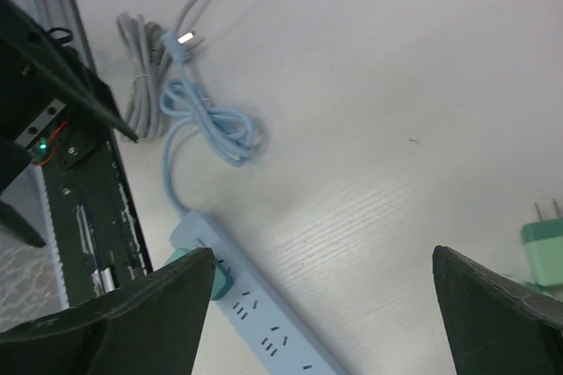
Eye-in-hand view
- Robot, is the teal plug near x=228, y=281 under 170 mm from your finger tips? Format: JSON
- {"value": false}
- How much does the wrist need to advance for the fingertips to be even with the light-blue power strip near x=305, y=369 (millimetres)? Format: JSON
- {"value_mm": 11}
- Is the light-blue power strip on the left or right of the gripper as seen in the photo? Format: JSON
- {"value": "left"}
